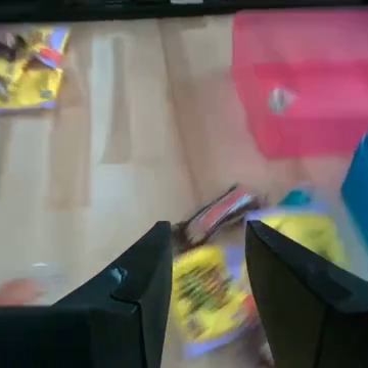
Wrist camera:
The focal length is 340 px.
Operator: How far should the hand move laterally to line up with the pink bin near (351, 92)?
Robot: 8 inches right to line up with the pink bin near (351, 92).
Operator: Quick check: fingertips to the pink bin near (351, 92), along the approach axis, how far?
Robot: The pink bin near (351, 92) is 14 inches ahead.
